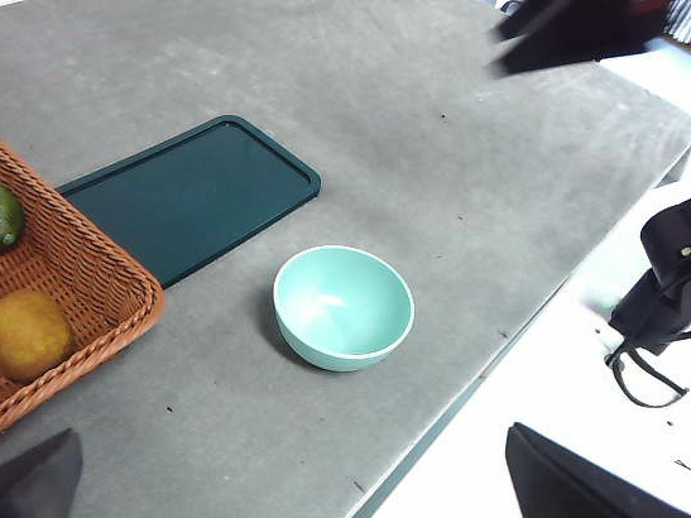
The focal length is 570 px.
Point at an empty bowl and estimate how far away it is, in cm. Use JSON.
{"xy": [344, 307], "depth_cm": 53.1}
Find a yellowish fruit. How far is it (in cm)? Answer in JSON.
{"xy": [28, 334], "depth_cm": 41.2}
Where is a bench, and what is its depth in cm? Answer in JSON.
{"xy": [388, 114], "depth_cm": 75.9}
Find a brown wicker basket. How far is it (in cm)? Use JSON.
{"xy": [72, 272], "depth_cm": 49.1}
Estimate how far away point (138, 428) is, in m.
0.44
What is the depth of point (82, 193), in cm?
58.2
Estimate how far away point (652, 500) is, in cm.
8.8
